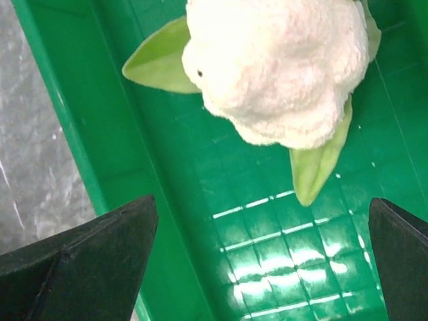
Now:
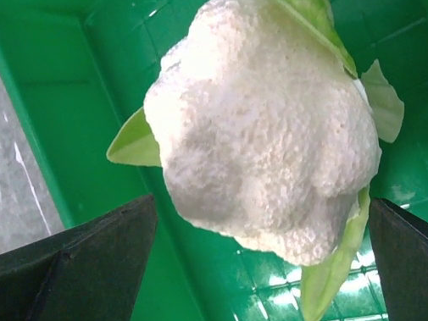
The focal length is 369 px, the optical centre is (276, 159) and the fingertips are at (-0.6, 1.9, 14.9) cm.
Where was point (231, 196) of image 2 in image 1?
[267, 76]
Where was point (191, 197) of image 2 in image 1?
[232, 79]
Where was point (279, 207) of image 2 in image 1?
[305, 83]
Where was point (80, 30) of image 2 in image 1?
out of view
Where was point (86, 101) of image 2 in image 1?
[85, 33]
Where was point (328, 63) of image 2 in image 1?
out of view
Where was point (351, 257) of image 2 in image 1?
[336, 153]
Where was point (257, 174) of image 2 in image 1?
[293, 55]
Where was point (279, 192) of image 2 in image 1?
[306, 71]
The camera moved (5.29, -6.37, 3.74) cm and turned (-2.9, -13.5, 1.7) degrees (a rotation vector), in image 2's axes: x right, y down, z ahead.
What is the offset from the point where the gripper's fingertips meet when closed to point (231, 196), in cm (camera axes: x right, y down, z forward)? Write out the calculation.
Match in image 1: (267, 76)
Lens distortion: small
With the camera's turn undone = (267, 76) rotated by (2.9, 13.5, -1.7) degrees = (353, 53)
Disparity in y = 53 - 196 = -143 px
Pixels from centre = 53 - 159 = -106 px
Depth = (focal length * move down - pixels from centre * move ahead) / disparity = (369 * (-6.37) - (-106) * 3.74) / (-143) = (-2350.53 - (-396.44)) / (-143) = -1954.09 / (-143) = 13.7 cm
Right of the camera = (x - centre x) * depth / focal length = (231 - 276) * 13.7 / 369 = -1.7 cm
Down from the camera = (y - centre y) * depth / focal length = (196 - 159) * 13.7 / 369 = 1.4 cm
Offset = (right, down, depth) - fingertips = (-1.7, 1.4, 13.7) - (-0.6, 1.9, 14.9) = (-1.1, -0.5, -1.2) cm
Between the fingers? maybe
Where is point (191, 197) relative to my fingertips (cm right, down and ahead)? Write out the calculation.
Match in image 1: (232, 79)
Lens distortion: small
With the camera's turn undone = (232, 79) rotated by (2.9, 13.5, -1.7) degrees = (317, 59)
Disparity in y = 59 - 197 = -138 px
Pixels from centre = 59 - 159 = -100 px
Depth = (focal length * move down - pixels from centre * move ahead) / disparity = (369 * (-6.37) - (-100) * 3.74) / (-138) = (-2350.53 - (-374)) / (-138) = -1976.53 / (-138) = 14.3 cm
Right of the camera = (x - centre x) * depth / focal length = (191 - 276) * 14.3 / 369 = -3.3 cm
Down from the camera = (y - centre y) * depth / focal length = (197 - 159) * 14.3 / 369 = 1.5 cm
Offset = (right, down, depth) - fingertips = (-3.3, 1.5, 14.3) - (-0.6, 1.9, 14.9) = (-2.7, -0.4, -0.6) cm
Between the fingers? maybe
